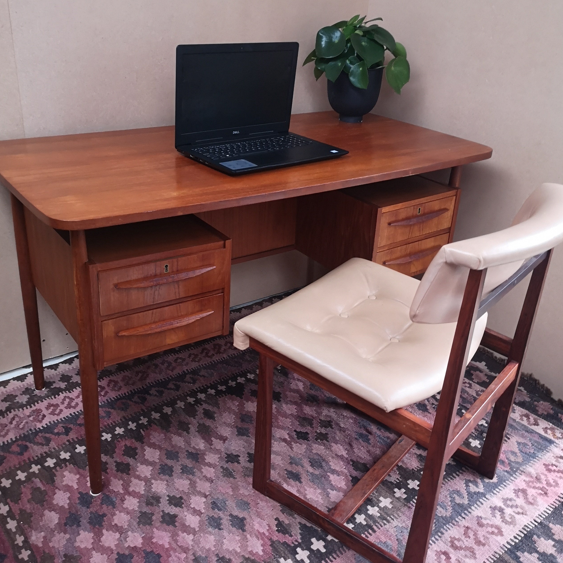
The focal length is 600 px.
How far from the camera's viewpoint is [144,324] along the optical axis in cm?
131

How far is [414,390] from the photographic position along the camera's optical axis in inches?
44.1

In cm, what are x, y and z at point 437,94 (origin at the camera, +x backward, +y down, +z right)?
(-199, -62, 52)

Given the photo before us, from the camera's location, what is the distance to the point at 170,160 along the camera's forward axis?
1.46 meters

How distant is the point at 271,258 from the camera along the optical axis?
226cm

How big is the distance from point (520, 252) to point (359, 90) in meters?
1.12

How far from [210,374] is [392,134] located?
94 centimetres

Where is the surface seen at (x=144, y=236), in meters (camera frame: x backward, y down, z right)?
(-1.35, -0.10, -0.31)

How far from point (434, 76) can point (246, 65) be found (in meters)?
0.76

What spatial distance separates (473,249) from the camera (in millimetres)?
889

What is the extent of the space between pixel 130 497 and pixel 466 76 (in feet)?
5.12

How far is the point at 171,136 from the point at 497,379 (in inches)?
41.6

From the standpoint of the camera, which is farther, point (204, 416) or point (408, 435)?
point (204, 416)

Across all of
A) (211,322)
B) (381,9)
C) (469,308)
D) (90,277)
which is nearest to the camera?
(469,308)

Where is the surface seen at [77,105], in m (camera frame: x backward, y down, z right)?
(-1.62, -0.48, -0.56)

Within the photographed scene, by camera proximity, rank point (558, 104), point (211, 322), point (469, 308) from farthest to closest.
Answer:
point (558, 104) > point (211, 322) > point (469, 308)

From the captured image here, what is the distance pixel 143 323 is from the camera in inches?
51.3

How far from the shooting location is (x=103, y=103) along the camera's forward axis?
166 centimetres

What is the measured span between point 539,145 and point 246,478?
4.12ft

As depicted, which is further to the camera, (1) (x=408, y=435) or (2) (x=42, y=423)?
(2) (x=42, y=423)

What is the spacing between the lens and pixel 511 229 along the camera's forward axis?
0.95m

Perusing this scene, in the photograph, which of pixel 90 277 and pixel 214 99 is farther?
pixel 214 99

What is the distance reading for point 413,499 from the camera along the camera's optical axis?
1477 mm
